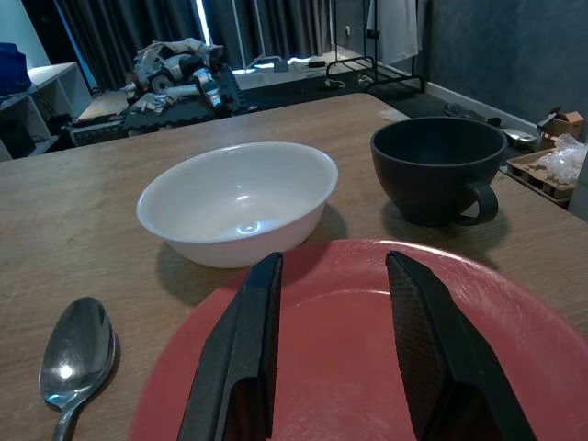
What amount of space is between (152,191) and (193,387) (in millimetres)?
260

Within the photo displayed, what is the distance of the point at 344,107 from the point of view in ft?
1.842

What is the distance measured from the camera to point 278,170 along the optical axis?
338 millimetres

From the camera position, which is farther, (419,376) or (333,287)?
(333,287)

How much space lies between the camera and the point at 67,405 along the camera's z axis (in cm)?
20.2

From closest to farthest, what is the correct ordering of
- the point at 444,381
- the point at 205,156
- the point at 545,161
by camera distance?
the point at 444,381 < the point at 205,156 < the point at 545,161

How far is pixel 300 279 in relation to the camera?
250 mm

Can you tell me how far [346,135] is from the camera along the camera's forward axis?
47.6 centimetres

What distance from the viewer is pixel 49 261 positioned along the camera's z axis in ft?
1.077

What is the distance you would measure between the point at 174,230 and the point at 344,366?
16.3 cm

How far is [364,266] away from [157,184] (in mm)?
184

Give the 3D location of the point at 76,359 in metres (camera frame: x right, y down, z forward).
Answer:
(-0.125, 0.082, 0.215)

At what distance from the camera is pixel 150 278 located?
0.290 meters

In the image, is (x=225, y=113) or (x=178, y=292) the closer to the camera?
(x=178, y=292)

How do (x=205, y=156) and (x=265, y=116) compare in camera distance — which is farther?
(x=265, y=116)

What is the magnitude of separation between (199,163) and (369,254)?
18.3 cm

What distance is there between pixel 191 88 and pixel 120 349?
1.489 metres

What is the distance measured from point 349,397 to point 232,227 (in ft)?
0.586

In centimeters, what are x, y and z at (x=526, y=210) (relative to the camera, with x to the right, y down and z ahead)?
(18.9, -0.5, 30.3)

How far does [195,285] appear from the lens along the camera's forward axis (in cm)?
27.6

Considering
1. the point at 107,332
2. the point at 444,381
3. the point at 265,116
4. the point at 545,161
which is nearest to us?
the point at 444,381

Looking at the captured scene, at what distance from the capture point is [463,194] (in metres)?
0.262

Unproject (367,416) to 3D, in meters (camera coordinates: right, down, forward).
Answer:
(0.035, 0.094, 0.176)
